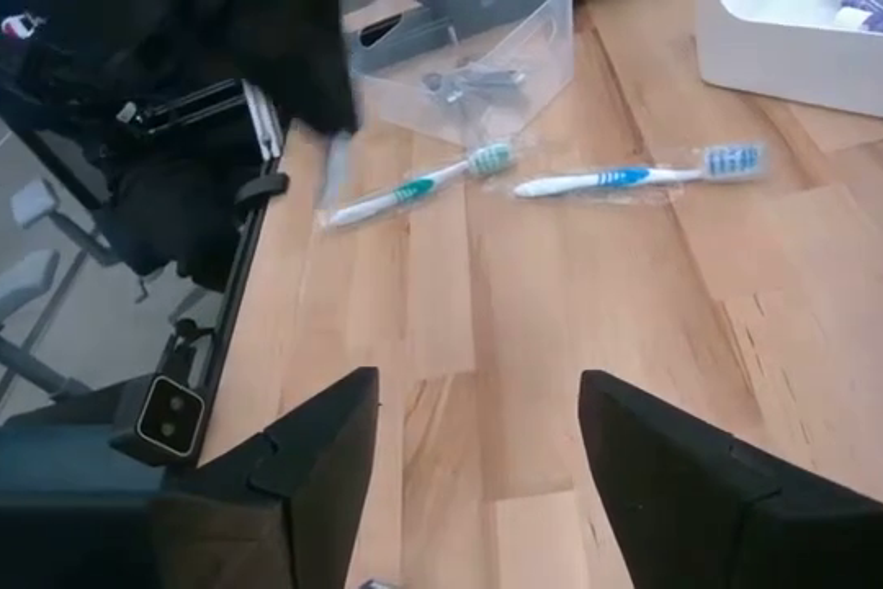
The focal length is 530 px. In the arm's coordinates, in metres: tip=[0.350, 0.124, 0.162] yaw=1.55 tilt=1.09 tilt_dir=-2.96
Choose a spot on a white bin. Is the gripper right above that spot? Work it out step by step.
White bin: at (877, 74)
Where the gripper would land: (601, 573)
Offset right in the picture ≈ 0.209 m
Offset up in the picture ≈ 0.242 m
Picture right, in the arm's axes = (cos(yaw), sin(yaw)) = (cos(1.55), sin(1.55)) = (0.021, 1.000)
Picture up, in the arm's axes = (-sin(yaw), cos(yaw)) = (-1.000, 0.021)
Move = offset right * picture right + offset up * picture up = 0.209 * (0.021, 1.000) + 0.242 * (-1.000, 0.021) = (-0.238, 0.214) m
New position = tip + move = (0.350, 0.124) + (-0.238, 0.214) = (0.112, 0.338) m
Length of the move = sqrt((-0.238)^2 + 0.214^2) = 0.320 m
Lined up (within 0.02 m)? 0.320 >= 0.02, so no
